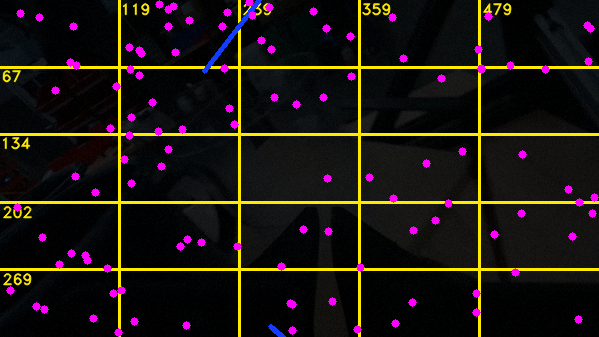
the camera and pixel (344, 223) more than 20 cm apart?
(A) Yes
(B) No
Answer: (B)
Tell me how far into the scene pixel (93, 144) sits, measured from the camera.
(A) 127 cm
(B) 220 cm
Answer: (B)
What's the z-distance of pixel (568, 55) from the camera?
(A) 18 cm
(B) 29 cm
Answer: (B)
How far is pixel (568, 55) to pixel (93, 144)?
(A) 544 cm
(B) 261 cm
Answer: (B)
